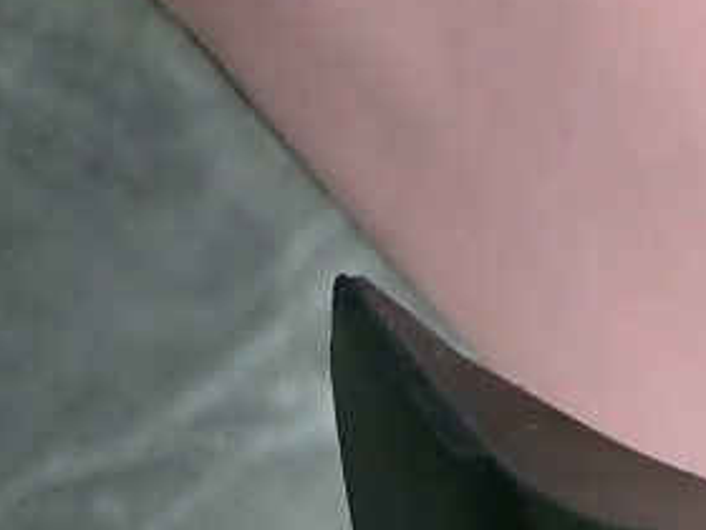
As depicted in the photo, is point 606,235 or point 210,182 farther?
point 606,235

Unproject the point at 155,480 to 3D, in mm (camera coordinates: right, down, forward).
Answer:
(-38, 41, 189)

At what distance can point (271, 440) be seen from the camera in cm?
19.9

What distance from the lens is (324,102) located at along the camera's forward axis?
167 mm

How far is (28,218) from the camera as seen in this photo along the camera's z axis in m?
0.151

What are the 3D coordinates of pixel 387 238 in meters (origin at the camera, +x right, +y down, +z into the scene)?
(0.006, -0.005, 0.189)

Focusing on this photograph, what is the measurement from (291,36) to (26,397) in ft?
0.249

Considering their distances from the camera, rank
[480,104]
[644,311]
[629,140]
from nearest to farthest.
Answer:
[480,104] < [629,140] < [644,311]

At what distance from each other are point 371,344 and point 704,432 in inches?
6.85

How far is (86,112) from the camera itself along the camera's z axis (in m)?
0.148

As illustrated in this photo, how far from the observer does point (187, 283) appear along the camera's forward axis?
0.564ft

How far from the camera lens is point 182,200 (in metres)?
0.164

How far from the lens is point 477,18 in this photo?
17.5cm

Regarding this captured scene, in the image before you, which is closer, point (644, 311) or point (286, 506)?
point (286, 506)

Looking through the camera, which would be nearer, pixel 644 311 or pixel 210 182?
pixel 210 182

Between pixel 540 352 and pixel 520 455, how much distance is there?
14.1 cm

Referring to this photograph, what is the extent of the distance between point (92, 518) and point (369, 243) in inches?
2.89

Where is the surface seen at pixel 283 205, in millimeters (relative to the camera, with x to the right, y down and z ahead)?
(-12, -11, 175)

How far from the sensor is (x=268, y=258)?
0.585 ft

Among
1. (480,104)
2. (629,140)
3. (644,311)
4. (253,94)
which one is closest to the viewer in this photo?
(253,94)

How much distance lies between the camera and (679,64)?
205mm

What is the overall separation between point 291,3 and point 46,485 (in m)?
0.096

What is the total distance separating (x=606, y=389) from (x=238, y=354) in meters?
0.097
